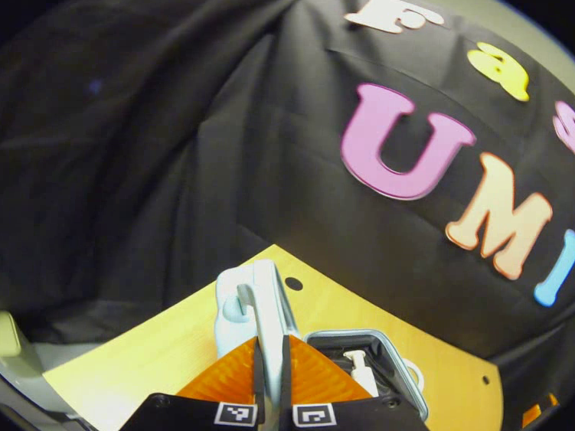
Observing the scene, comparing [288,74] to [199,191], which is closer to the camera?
[288,74]

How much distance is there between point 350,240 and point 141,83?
2.569 ft

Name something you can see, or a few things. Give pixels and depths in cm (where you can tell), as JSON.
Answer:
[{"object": "pale green lidded bin", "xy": [0, 333]}, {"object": "lid", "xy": [266, 296]}, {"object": "white skin care bottle", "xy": [359, 367], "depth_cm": 37.9}]

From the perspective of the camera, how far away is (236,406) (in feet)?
0.181

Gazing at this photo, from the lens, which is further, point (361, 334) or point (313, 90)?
point (313, 90)

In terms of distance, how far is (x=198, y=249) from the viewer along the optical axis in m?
0.863

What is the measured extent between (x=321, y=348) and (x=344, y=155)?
533 mm

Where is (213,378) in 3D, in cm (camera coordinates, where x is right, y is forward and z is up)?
(-3.1, 7.9, -7.8)

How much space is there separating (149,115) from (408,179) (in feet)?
2.398

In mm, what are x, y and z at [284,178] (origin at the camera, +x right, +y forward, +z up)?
(-9, 717, 124)

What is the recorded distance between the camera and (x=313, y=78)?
59.5 cm

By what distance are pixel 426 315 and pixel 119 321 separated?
1142 mm

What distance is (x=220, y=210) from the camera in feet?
2.611

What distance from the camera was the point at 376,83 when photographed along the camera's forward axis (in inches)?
20.93

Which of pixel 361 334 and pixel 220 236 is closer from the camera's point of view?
pixel 361 334

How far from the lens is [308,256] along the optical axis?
766mm

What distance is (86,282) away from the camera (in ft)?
1.937

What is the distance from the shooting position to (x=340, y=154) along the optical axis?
0.628 metres
